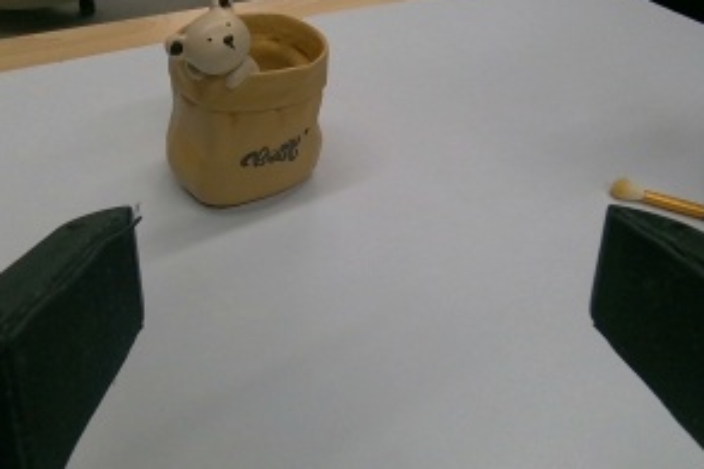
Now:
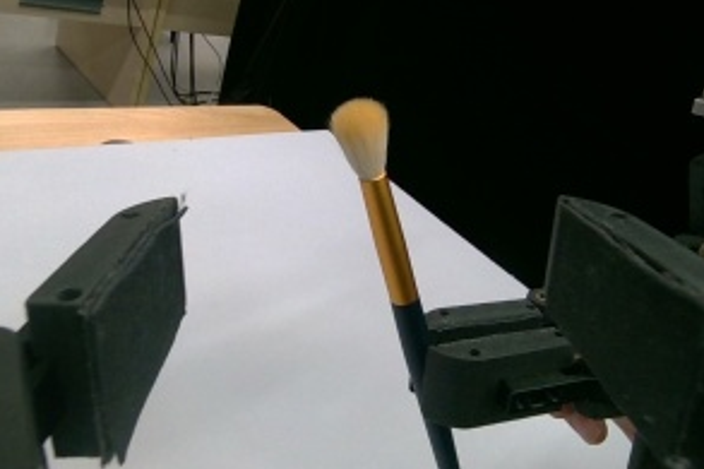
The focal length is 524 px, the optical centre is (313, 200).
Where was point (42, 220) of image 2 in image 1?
[384, 53]
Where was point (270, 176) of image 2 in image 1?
[543, 12]
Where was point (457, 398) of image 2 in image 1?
moved
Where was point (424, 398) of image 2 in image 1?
moved
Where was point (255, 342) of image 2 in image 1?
[583, 123]
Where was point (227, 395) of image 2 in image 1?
[575, 154]
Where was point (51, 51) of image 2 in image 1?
out of view
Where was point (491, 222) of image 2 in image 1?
out of view
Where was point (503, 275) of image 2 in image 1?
out of view
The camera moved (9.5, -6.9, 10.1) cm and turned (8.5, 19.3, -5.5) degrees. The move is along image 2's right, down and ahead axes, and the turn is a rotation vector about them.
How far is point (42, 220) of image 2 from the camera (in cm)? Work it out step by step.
Same point in image 1: (384, 53)
Lens distortion: small
Corrected for the turn = (384, 53) rotated by (-8.5, -19.3, 5.5) degrees = (216, 133)
Disparity in x = 216 - 42 = 174 px
Pixels from centre = 216 - 313 = -97 px
Depth = (focal length × move right - pixels from centre × move ahead) / disparity = (524 × 9.5 - (-97) × 10.1) / 174 = (4978 - (-979.7)) / 174 = 5957.7 / 174 = 34.2 cm
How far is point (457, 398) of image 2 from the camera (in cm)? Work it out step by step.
Same point in image 1: it moved, so can't triangulate
Depth ≈ 13.5 cm
